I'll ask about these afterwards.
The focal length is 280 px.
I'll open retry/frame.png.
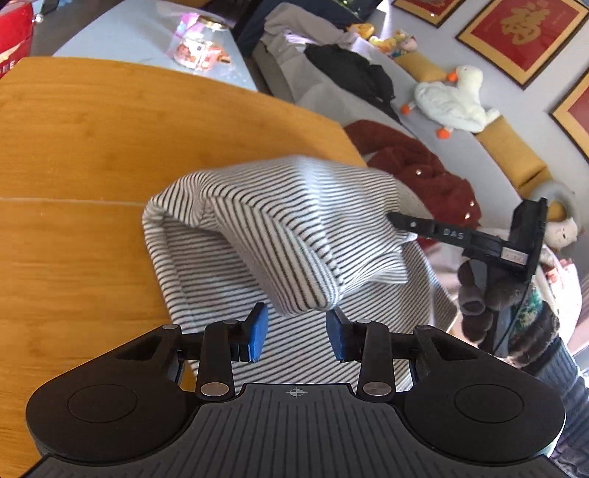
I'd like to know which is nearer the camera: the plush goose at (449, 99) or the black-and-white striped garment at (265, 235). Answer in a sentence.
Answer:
In this photo, of the plush goose at (449, 99) and the black-and-white striped garment at (265, 235), the one closer to the camera is the black-and-white striped garment.
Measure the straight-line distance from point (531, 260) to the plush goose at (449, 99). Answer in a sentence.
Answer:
The distance separating point (531, 260) and the plush goose at (449, 99) is roughly 144.9 centimetres.
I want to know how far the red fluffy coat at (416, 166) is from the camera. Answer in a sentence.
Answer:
Measured from the camera, the red fluffy coat at (416, 166) is 81.2 centimetres away.
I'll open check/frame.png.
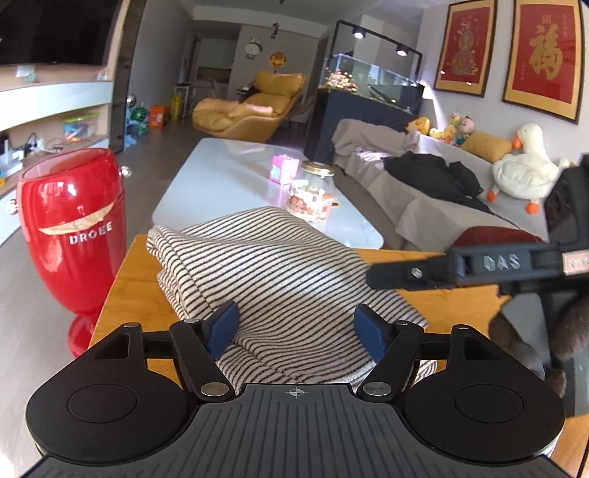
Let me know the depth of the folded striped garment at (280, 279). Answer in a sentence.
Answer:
Along the camera's viewing axis, the folded striped garment at (280, 279) is 16.0 centimetres out.
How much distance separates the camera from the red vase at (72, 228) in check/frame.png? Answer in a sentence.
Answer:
The red vase at (72, 228) in check/frame.png lies at roughly 36.0 centimetres from the camera.
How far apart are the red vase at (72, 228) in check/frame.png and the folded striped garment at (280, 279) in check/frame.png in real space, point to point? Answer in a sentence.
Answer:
The segment joining the red vase at (72, 228) in check/frame.png and the folded striped garment at (280, 279) in check/frame.png has a length of 42.7 centimetres.
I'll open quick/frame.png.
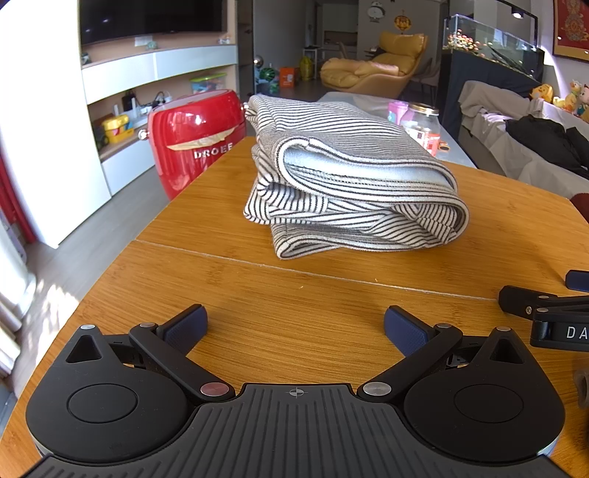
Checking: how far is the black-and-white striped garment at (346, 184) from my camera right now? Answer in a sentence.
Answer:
The black-and-white striped garment at (346, 184) is at a depth of 16.5 centimetres.
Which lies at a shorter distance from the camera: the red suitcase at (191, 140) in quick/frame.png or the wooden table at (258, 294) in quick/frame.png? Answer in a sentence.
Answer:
In the comparison between the red suitcase at (191, 140) in quick/frame.png and the wooden table at (258, 294) in quick/frame.png, the closer to the camera is the wooden table.
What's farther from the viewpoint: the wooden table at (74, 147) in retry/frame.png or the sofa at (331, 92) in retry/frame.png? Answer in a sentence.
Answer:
Between the wooden table at (74, 147) in retry/frame.png and the sofa at (331, 92) in retry/frame.png, the more distant from the lens is the sofa.
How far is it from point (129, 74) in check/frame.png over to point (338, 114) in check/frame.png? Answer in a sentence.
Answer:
The distance of point (129, 74) in check/frame.png from point (338, 114) in check/frame.png is about 208.5 centimetres.
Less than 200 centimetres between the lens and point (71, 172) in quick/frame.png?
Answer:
yes
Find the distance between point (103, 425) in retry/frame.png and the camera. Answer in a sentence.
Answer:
The depth of point (103, 425) in retry/frame.png is 3.9 centimetres.
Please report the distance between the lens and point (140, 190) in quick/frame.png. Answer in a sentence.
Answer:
Seen from the camera, point (140, 190) in quick/frame.png lies at a depth of 139.1 centimetres.
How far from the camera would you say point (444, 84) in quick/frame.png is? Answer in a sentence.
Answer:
Along the camera's viewing axis, point (444, 84) in quick/frame.png is 187.0 centimetres out.
